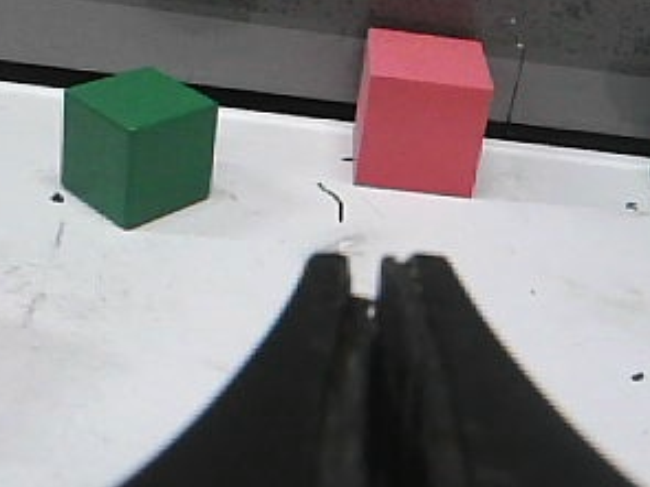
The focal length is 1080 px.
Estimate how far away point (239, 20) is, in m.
0.57
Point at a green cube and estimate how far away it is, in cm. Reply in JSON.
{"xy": [139, 133], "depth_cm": 44.6}
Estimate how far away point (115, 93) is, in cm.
46.7
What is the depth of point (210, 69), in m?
0.58
